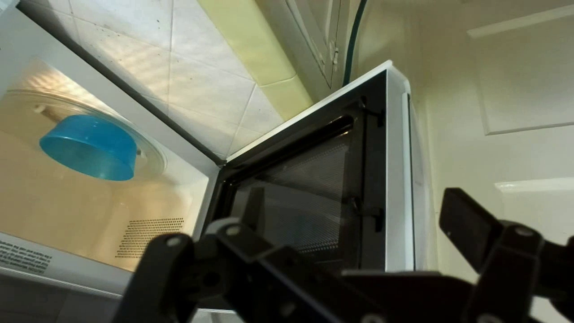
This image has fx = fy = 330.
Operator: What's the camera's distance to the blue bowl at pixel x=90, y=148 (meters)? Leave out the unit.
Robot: 0.444
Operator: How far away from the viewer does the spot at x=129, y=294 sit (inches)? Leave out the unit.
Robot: 3.4
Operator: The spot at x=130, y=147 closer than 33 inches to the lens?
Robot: Yes
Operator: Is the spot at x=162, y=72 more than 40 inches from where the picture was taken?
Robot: No
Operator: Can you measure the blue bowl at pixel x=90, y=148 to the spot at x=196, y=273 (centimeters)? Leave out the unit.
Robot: 41.3
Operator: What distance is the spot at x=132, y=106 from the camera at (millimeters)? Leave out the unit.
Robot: 452
